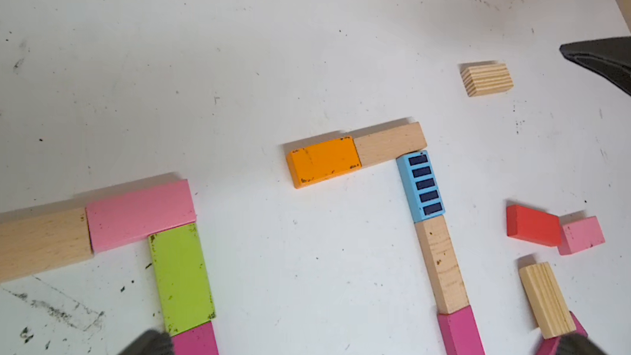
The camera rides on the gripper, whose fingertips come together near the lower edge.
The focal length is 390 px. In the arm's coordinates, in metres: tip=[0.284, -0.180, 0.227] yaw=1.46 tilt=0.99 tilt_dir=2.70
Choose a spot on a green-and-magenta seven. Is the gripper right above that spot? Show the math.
Green-and-magenta seven: pixel (181, 278)
Where the gripper would land: (229, 338)
Offset right in the picture ≈ -0.037 m
Offset up in the picture ≈ 0.032 m
Picture right, in the arm's axes = (cos(yaw), sin(yaw)) = (cos(1.46), sin(1.46)) = (0.111, 0.994)
Picture up, in the arm's axes = (-sin(yaw), cos(yaw)) = (-0.994, 0.111)
Move = offset right · picture right + offset up · picture up = -0.037 · (0.111, 0.994) + 0.032 · (-0.994, 0.111) = (-0.036, -0.033) m
Target = tip + move = (0.284, -0.180) + (-0.036, -0.033) = (0.248, -0.213) m
Length of the move = √((-0.036)² + (-0.033)²) = 0.049 m
Lined up (within 0.02 m)? 0.049 ≥ 0.02, so no
